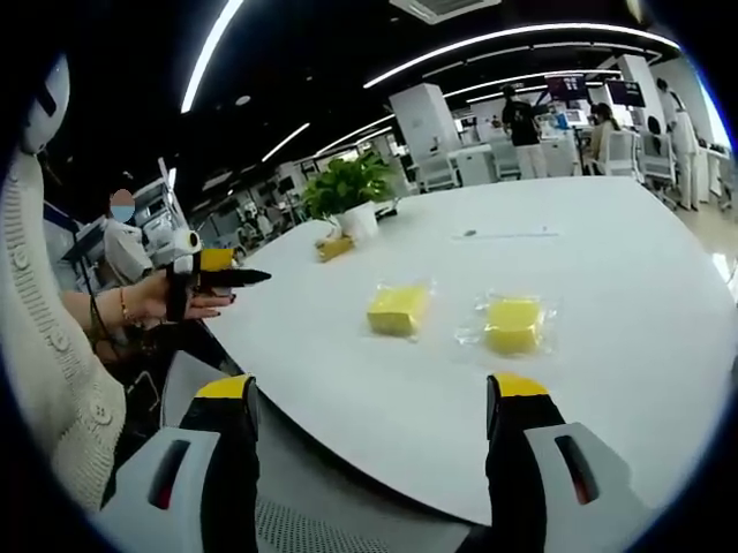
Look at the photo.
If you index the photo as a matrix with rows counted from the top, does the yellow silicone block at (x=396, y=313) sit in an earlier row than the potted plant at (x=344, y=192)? No
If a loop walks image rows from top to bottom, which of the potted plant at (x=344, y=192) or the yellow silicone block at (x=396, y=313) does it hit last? The yellow silicone block
